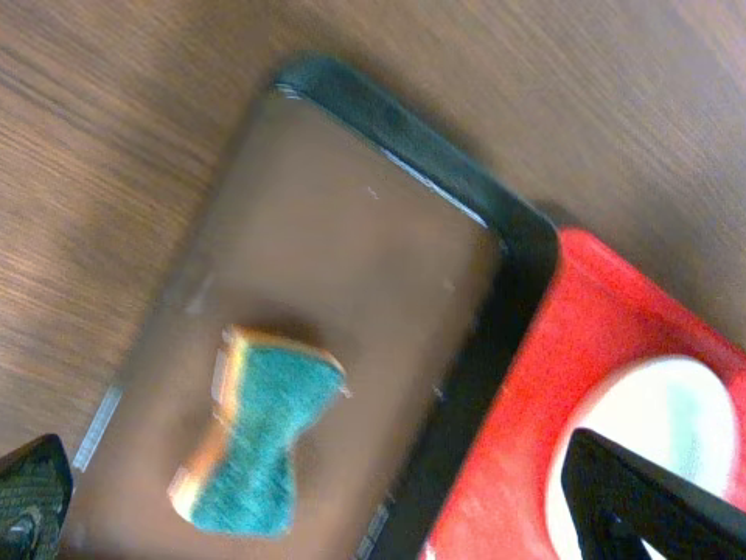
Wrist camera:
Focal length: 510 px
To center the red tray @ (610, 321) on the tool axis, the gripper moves 207 mm right and 111 mm down.
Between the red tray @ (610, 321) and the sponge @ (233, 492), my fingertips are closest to the sponge.
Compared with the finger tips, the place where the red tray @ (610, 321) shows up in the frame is higher.
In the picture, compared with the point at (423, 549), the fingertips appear higher.
